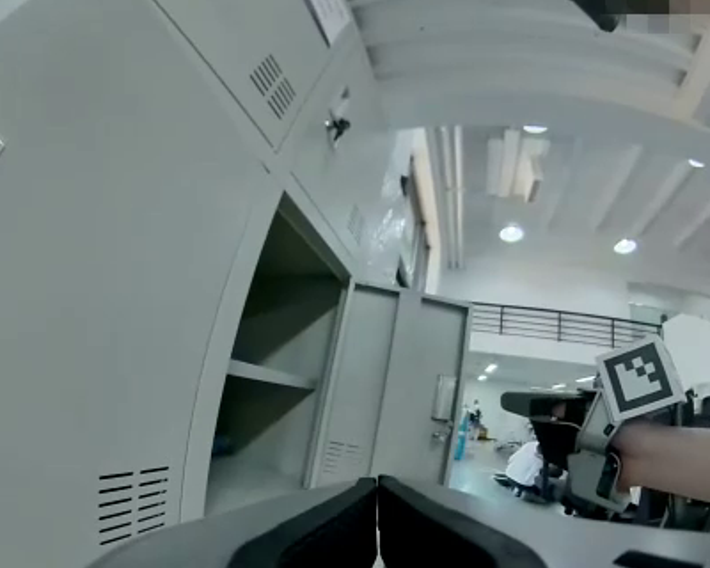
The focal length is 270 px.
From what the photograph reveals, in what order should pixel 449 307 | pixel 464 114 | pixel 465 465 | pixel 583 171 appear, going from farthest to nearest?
1. pixel 583 171
2. pixel 465 465
3. pixel 464 114
4. pixel 449 307

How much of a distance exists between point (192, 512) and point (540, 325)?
660.2cm

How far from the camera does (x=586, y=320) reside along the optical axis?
4.889 metres

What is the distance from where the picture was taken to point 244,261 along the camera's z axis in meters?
0.275

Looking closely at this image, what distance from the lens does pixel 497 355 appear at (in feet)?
17.391

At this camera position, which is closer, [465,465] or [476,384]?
[465,465]

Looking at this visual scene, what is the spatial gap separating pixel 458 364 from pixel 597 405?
0.318 metres

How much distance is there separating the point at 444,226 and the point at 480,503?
6061mm

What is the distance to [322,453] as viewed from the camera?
0.425 metres

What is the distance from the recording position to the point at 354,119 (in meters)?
0.513

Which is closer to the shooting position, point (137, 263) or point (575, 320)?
point (137, 263)

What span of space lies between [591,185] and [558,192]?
0.636m

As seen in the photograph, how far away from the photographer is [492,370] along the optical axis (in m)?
5.393

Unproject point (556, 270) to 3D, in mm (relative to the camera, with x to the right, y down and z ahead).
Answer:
(4634, -508, 5435)

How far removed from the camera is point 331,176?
1.462ft

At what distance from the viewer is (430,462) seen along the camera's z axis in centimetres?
41.2

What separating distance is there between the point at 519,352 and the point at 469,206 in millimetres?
3280

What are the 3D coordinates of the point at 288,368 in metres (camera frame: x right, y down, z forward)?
(-0.146, 0.178, 0.549)

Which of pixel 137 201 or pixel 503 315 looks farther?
pixel 503 315

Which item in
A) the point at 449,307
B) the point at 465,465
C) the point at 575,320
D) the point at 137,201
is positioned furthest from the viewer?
the point at 575,320

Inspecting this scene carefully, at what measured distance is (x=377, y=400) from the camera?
460 millimetres

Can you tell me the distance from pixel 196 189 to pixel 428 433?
0.503m

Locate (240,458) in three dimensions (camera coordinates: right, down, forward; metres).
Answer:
(-0.265, 0.380, 0.492)
